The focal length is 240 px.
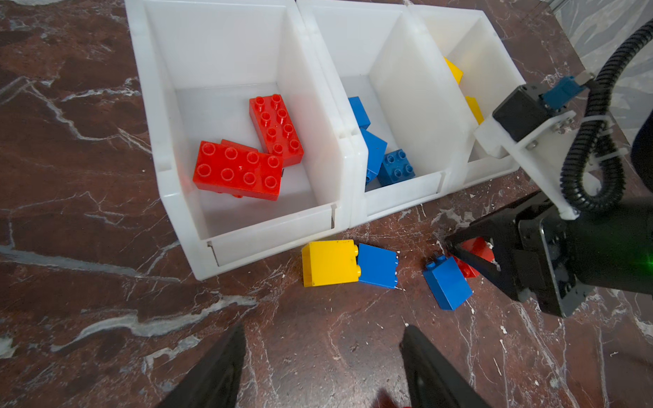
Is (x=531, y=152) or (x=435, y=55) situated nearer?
(x=531, y=152)

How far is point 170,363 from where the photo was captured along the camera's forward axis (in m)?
0.166

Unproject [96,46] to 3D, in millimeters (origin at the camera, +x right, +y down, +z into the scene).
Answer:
(-214, -137, 217)

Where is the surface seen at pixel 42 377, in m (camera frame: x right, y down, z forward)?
(-0.176, 0.101, 0.145)

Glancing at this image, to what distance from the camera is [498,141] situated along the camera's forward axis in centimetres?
18.8

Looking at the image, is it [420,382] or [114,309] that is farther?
[114,309]

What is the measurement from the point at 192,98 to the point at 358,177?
0.579ft

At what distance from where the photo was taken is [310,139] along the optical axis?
211 mm

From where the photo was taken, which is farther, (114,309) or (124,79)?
(124,79)

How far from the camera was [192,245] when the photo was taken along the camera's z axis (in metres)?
0.146

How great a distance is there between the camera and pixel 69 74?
203 millimetres

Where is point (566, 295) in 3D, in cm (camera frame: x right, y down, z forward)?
(16.3, 5.8, 16.4)

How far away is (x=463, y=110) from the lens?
0.717 ft

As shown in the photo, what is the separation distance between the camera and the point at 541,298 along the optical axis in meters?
0.169

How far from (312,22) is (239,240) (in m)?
0.174

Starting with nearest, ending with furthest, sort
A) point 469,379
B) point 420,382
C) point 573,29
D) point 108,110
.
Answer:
point 420,382 → point 108,110 → point 469,379 → point 573,29

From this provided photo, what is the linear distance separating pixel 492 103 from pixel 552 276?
0.217 m

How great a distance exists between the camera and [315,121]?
19.2cm

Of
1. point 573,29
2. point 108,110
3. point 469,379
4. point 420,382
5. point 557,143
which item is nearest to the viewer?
point 420,382

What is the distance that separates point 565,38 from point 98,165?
33.59 inches

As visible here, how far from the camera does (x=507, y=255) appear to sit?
18.6 cm

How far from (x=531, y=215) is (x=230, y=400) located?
0.219 metres

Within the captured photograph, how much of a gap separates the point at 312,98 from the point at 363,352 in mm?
203
